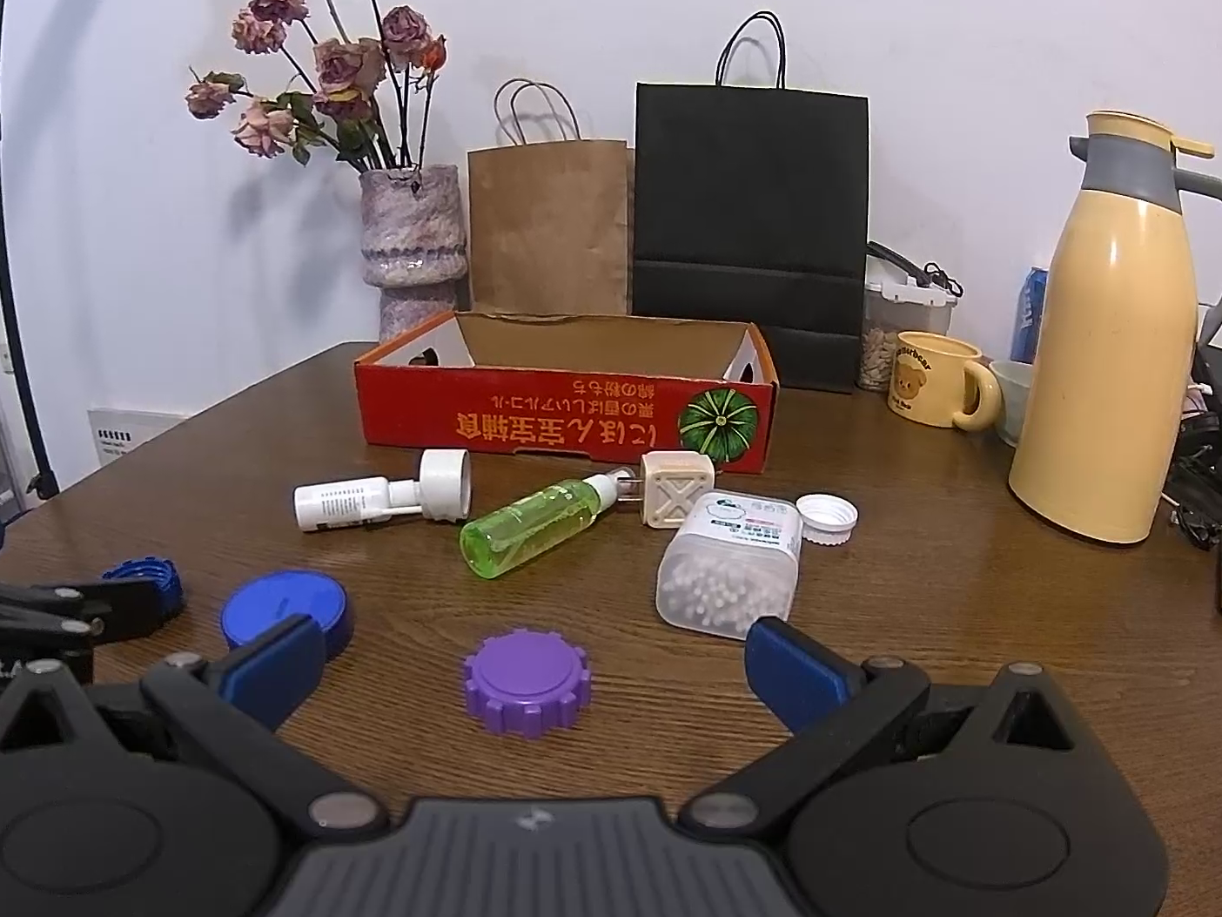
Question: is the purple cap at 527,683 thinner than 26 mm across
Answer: No.

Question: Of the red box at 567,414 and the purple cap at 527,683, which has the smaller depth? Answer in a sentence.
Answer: I'd say the purple cap.

